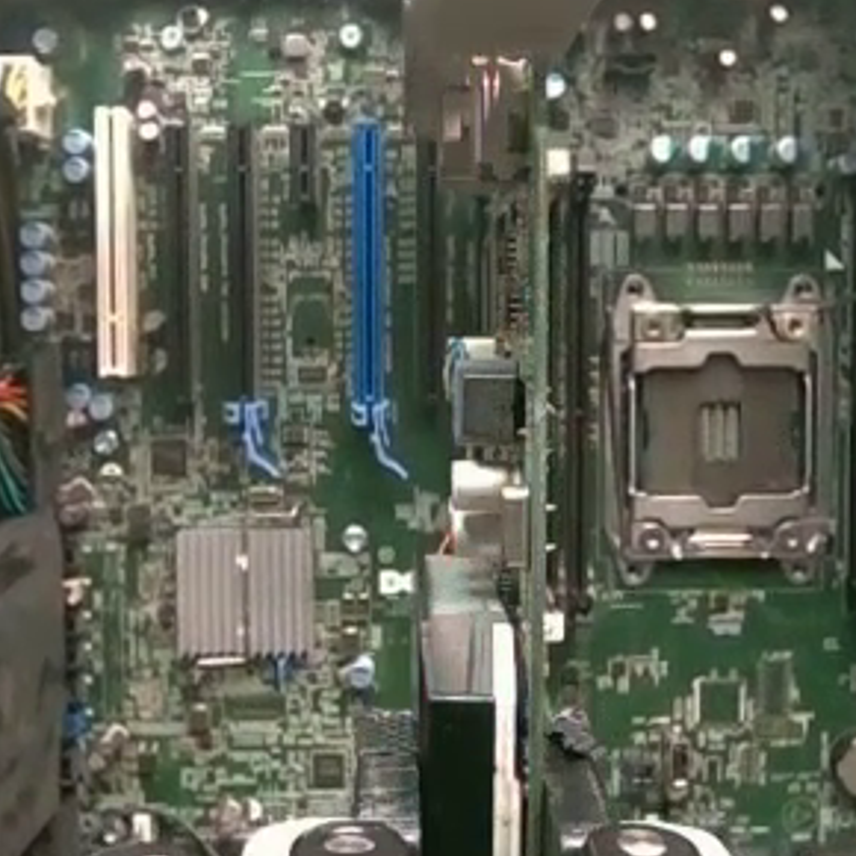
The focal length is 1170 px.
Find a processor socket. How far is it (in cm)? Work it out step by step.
Position in the image: (721, 394)
Edge pixels: (720, 305), (720, 559)
Size in the image = 559 - 305 = 254 px
Physical size ~ 8.4 cm
Depth = focal length * physical size / size in the image = 1170 * 8.4 / 254 = 38.7 cm
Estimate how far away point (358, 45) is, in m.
0.380
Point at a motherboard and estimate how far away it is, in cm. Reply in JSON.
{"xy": [320, 317], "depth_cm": 38.4}
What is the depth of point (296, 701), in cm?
39.0
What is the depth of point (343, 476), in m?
0.387
